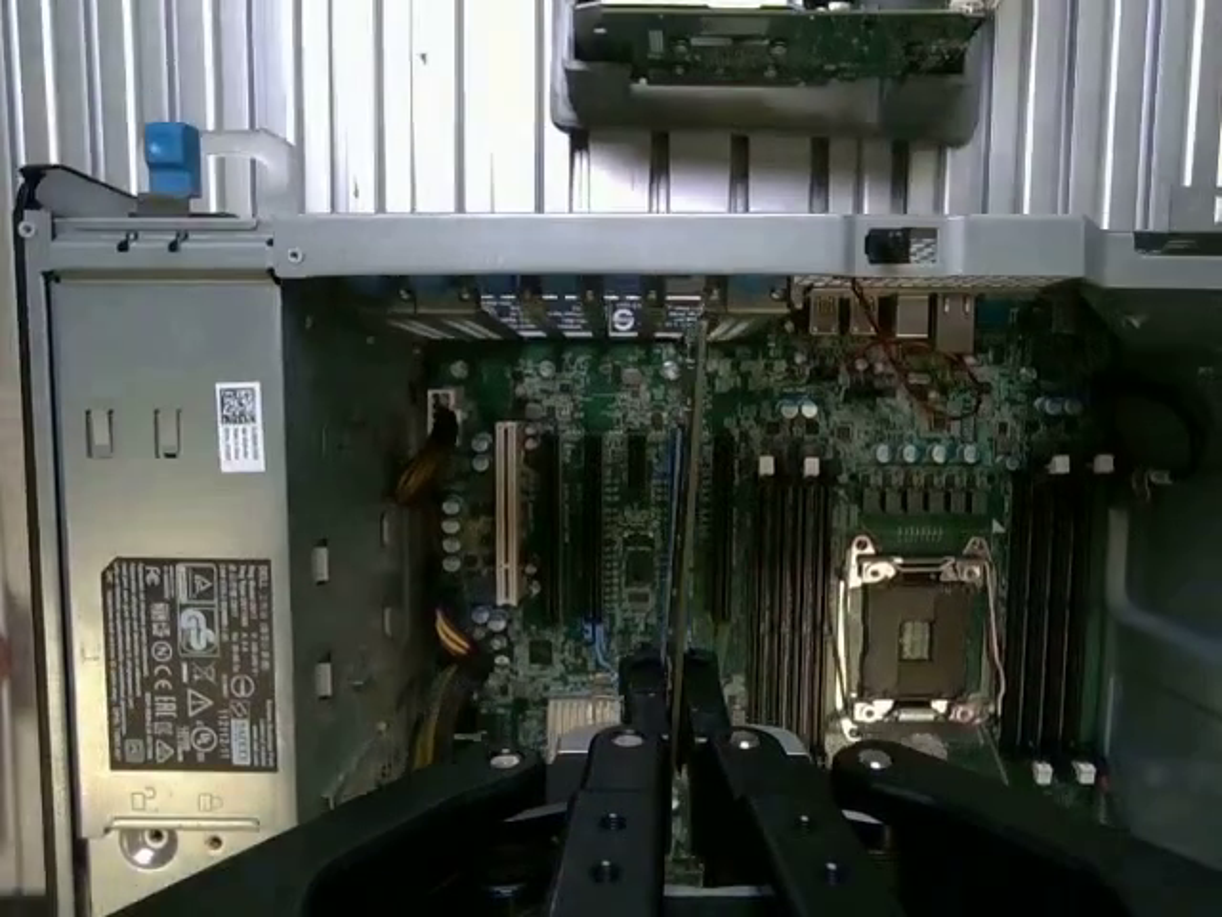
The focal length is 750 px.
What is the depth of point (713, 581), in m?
0.358
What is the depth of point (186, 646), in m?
0.220
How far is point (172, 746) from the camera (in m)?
0.223
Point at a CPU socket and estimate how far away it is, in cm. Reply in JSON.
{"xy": [905, 610], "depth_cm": 36.3}
